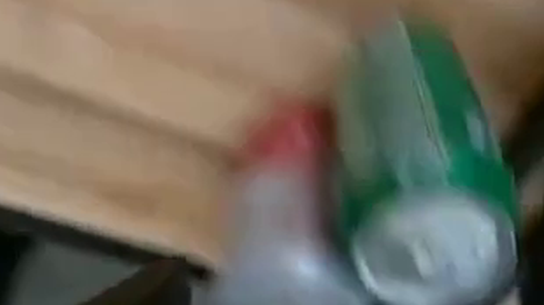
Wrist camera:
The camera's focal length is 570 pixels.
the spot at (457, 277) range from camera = 188 mm.
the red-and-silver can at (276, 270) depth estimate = 219 mm.
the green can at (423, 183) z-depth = 184 mm.
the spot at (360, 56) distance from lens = 264 mm.
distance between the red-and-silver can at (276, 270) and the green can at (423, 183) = 70 mm.
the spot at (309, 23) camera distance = 269 mm.
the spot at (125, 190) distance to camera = 341 mm.
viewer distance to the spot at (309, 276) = 217 mm.
